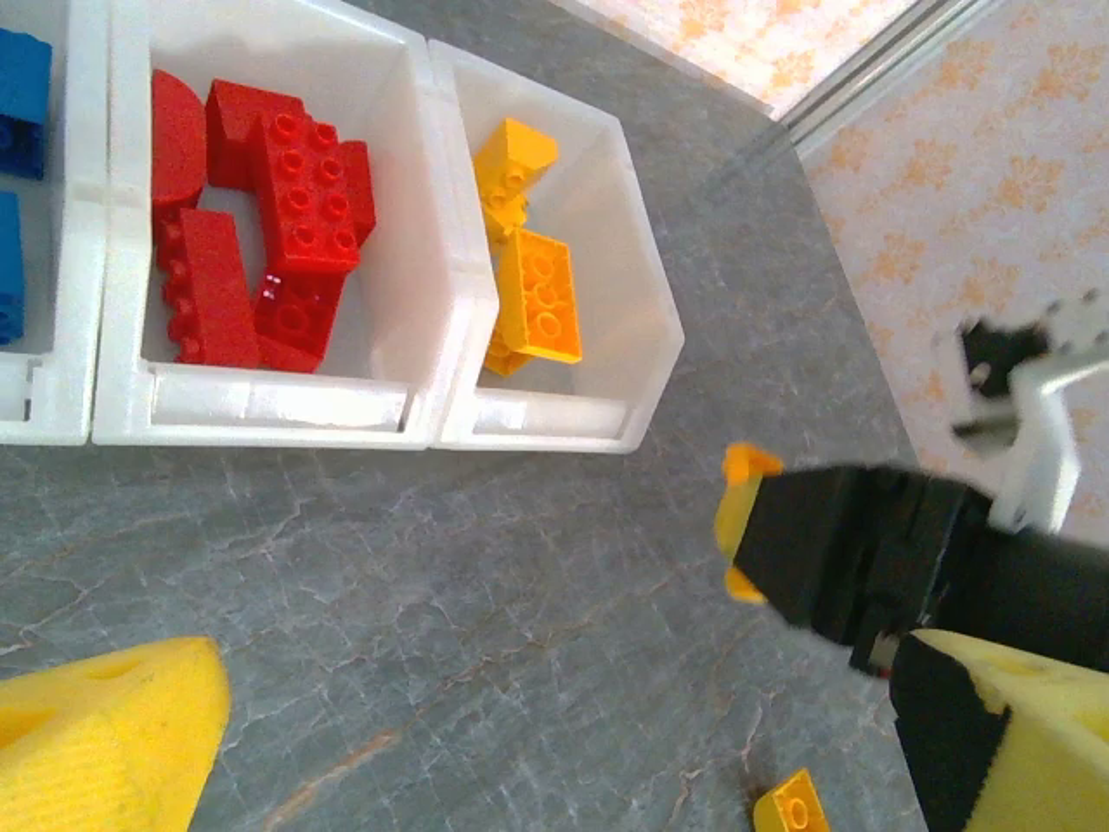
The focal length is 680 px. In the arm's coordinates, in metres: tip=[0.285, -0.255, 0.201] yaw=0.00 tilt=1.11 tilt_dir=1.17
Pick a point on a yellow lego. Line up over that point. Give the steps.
Yellow lego: at (538, 321)
Going straight down, the gripper lands at: (213, 744)
Error right in the image ≈ 0.087 m
Error up in the image ≈ 0.177 m
Image right, in the arm's axes = (cos(yaw), sin(yaw)) = (cos(0.00), sin(0.00)) = (1.000, 0.000)
Image up, in the arm's axes = (-sin(yaw), cos(yaw)) = (0.000, 1.000)
Move = error right × image right + error up × image up = 0.087 × (1.000, 0.000) + 0.177 × (0.000, 1.000) = (0.087, 0.177) m
Target = tip + move = (0.285, -0.255) + (0.087, 0.177) = (0.372, -0.078) m
Distance to move = √(0.087² + 0.177²) = 0.197 m
Already lined up (within 0.02 m)? 0.197 ≥ 0.02, so no
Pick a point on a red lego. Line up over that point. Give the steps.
Red lego: at (179, 111)
Going straight down, the gripper lands at: (213, 744)
Error right in the image ≈ -0.073 m
Error up in the image ≈ 0.221 m
Image right, in the arm's axes = (cos(yaw), sin(yaw)) = (cos(0.00), sin(0.00)) = (1.000, 0.000)
Image up, in the arm's axes = (-sin(yaw), cos(yaw)) = (0.000, 1.000)
Move = error right × image right + error up × image up = -0.073 × (1.000, 0.000) + 0.221 × (0.000, 1.000) = (-0.073, 0.221) m
Target = tip + move = (0.285, -0.255) + (-0.073, 0.221) = (0.212, -0.034) m
Distance to move = √((-0.073)² + 0.221²) = 0.233 m
Already lined up (within 0.02 m)? 0.233 ≥ 0.02, so no
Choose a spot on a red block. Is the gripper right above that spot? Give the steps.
Red block: at (205, 293)
Going straight down, the gripper lands at: (213, 744)
Error right in the image ≈ -0.044 m
Error up in the image ≈ 0.144 m
Image right, in the arm's axes = (cos(yaw), sin(yaw)) = (cos(0.00), sin(0.00)) = (1.000, 0.000)
Image up, in the arm's axes = (-sin(yaw), cos(yaw)) = (0.000, 1.000)
Move = error right × image right + error up × image up = -0.044 × (1.000, 0.000) + 0.144 × (0.000, 1.000) = (-0.044, 0.144) m
Target = tip + move = (0.285, -0.255) + (-0.044, 0.144) = (0.241, -0.111) m
Distance to move = √((-0.044)² + 0.144²) = 0.151 m
Lined up (within 0.02 m)? 0.151 ≥ 0.02, so no
